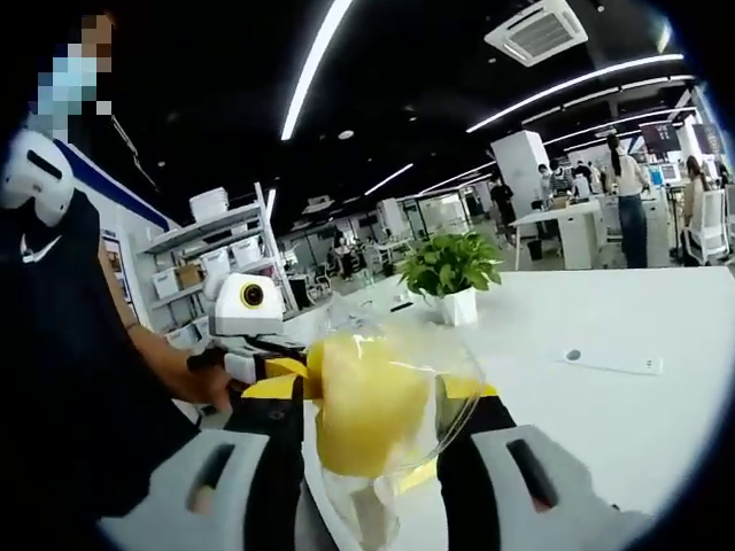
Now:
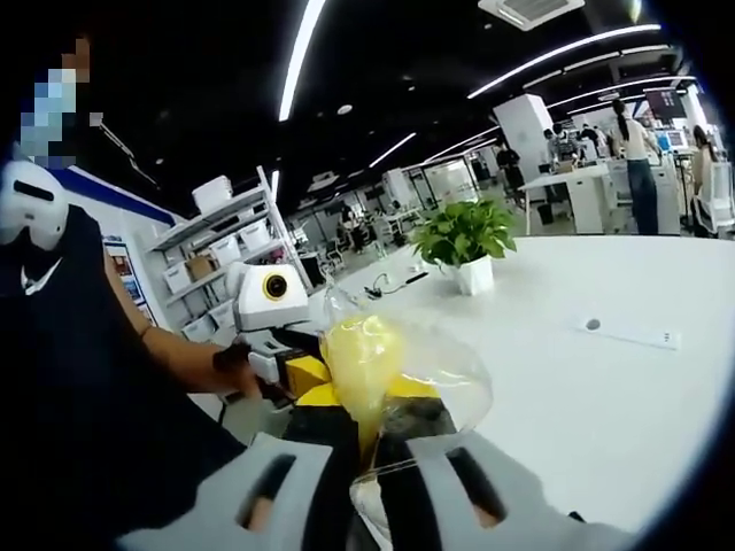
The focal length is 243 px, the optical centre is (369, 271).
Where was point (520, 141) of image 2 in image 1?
[515, 177]
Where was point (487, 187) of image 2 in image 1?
[480, 222]
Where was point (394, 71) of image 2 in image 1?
[398, 100]
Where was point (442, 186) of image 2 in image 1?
[435, 219]
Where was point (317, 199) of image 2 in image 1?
[311, 222]
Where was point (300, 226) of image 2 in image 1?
[291, 248]
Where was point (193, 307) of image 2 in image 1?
[178, 314]
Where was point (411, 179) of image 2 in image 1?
[405, 210]
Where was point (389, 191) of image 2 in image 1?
[383, 220]
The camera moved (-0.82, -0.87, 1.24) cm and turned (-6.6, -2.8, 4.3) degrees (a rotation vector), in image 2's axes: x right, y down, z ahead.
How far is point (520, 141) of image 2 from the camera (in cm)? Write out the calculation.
Same point in image 1: (515, 177)
Lens distortion: too large to triangulate
Depth ~ 366.8 cm
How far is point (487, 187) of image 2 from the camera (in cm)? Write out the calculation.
Same point in image 1: (480, 222)
Lens distortion: too large to triangulate
Depth ~ 495.2 cm
